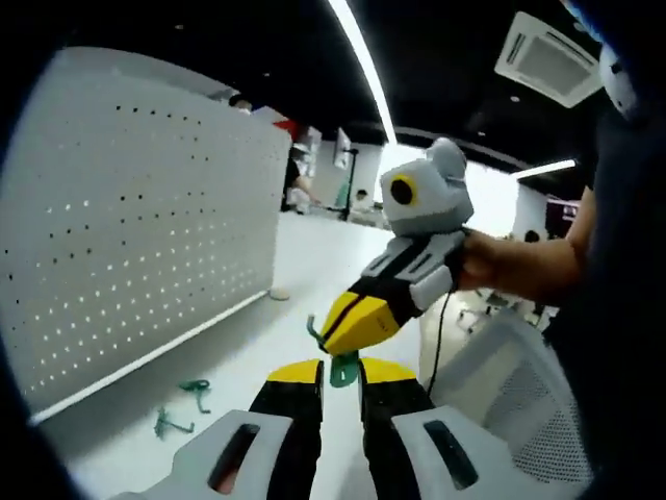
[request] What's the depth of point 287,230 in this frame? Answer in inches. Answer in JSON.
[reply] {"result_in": 49.0}
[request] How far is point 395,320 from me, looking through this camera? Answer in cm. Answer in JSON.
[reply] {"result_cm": 13.2}
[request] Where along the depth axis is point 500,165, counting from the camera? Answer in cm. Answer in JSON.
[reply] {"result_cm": 383.6}
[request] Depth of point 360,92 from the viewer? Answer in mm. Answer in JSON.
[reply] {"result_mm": 2963}
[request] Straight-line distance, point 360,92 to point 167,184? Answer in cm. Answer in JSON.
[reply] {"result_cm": 387.9}
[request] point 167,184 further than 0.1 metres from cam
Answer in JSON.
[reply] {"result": true}
